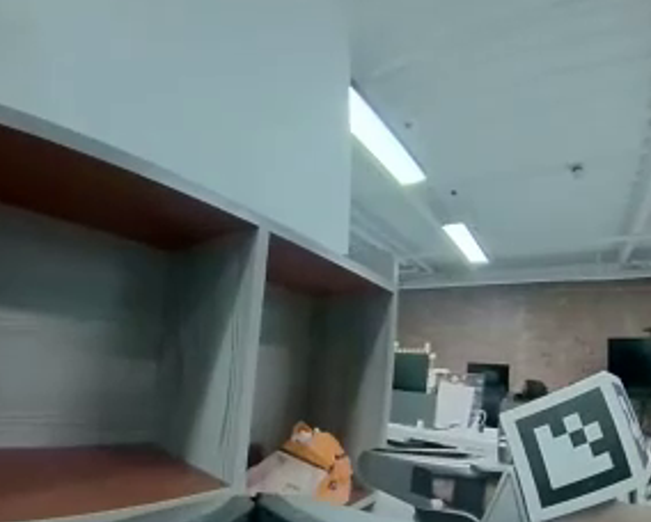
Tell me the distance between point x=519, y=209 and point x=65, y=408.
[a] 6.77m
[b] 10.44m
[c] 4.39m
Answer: c
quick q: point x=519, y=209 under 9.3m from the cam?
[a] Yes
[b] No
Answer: a
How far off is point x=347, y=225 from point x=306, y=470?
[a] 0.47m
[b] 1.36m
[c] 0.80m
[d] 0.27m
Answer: a
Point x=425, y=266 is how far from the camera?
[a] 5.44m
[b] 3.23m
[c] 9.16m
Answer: a
